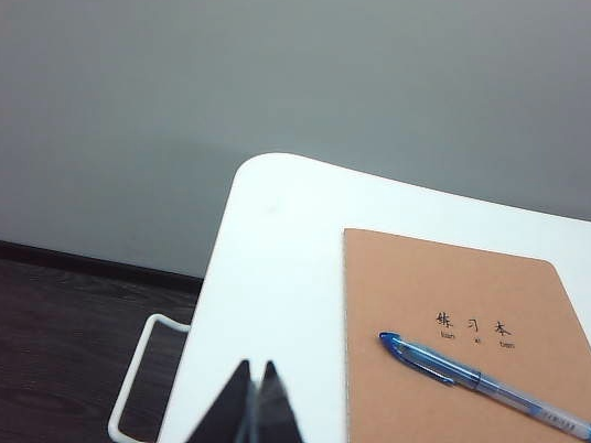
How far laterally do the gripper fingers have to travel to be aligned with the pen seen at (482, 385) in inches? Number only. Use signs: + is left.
-4.7
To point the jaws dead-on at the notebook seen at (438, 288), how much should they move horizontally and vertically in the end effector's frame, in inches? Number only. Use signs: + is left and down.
[-4.3, 7.0]
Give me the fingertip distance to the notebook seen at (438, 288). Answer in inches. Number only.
12.2
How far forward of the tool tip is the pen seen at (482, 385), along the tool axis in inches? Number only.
5.9
